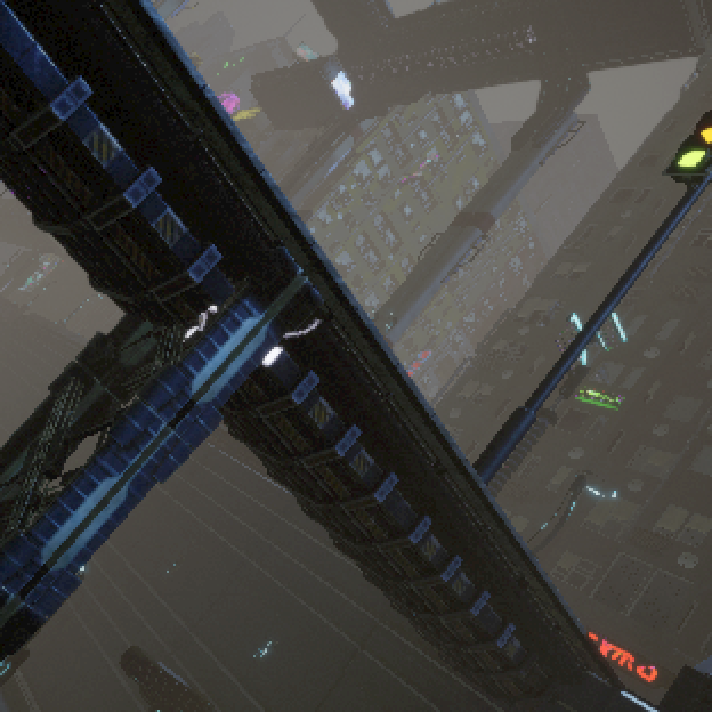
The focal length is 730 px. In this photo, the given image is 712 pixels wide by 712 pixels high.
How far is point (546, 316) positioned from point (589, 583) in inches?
590

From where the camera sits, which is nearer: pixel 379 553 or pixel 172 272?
pixel 172 272

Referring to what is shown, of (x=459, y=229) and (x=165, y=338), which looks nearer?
(x=165, y=338)

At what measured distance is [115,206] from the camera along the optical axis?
345 inches

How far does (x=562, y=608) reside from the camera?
1617cm

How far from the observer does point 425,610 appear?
50.5 feet

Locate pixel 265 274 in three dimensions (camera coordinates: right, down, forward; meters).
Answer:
(-1.35, -1.15, 10.36)

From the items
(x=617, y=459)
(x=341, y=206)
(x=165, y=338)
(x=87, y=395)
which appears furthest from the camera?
(x=341, y=206)

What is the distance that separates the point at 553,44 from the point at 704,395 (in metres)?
20.7

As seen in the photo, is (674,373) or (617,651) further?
(674,373)

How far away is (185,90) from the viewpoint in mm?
8763

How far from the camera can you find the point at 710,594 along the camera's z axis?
29.6m

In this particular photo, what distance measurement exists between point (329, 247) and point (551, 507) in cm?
4384

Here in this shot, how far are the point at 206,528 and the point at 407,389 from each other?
18.0 m

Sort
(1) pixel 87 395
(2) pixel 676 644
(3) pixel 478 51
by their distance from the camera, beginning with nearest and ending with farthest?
(1) pixel 87 395, (2) pixel 676 644, (3) pixel 478 51

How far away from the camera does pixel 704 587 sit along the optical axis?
29.1 meters

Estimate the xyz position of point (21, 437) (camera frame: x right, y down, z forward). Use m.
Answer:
(-5.42, 1.31, 10.98)

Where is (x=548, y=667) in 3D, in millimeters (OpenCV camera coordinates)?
(4126, 7042, 17616)

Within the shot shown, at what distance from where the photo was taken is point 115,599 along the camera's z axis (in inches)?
1070

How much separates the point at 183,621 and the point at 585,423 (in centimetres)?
2028

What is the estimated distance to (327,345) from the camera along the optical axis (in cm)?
1112

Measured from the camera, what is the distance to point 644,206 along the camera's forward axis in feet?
145

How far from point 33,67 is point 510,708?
17.3 metres
